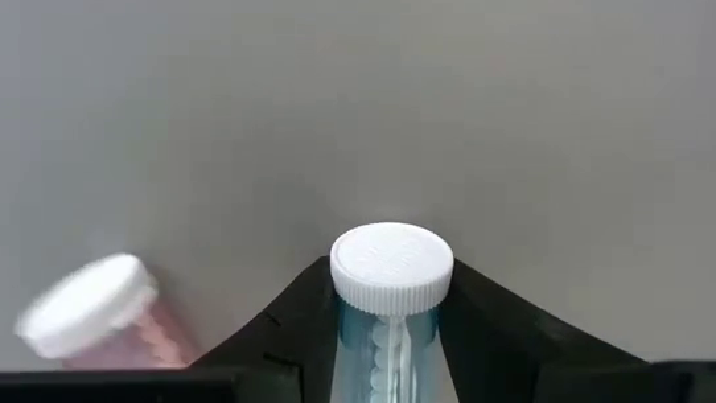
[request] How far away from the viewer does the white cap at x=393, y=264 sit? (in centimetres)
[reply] ~9.0 centimetres
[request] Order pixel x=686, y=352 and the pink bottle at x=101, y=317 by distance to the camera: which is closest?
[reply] The pink bottle at x=101, y=317
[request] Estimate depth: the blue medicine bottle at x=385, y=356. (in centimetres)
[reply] ~9.5 centimetres
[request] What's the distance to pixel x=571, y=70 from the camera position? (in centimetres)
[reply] ~8.4 centimetres
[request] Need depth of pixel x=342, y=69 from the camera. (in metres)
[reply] ~0.084 metres
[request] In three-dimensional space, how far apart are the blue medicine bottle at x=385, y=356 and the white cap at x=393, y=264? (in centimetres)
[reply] ~2.2 centimetres
